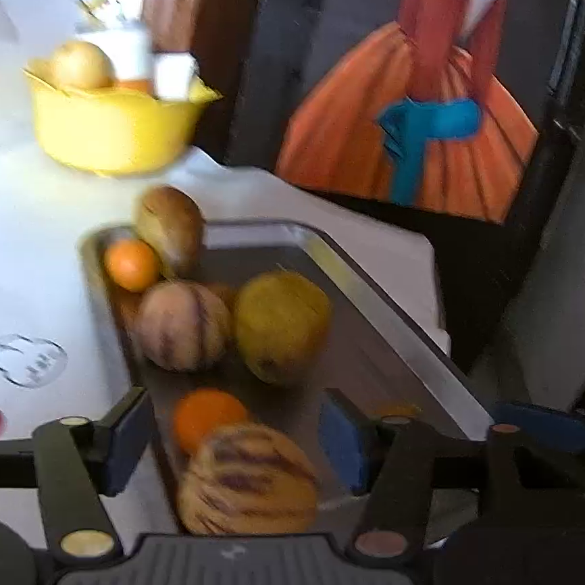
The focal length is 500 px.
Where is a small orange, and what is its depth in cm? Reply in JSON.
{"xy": [205, 411], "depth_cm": 21.4}
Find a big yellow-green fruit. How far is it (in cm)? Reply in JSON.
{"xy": [284, 316], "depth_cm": 25.7}
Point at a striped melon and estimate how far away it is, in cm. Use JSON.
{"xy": [250, 481], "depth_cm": 15.5}
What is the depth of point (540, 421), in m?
0.199
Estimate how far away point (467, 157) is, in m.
0.965
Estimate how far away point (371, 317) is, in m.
0.345
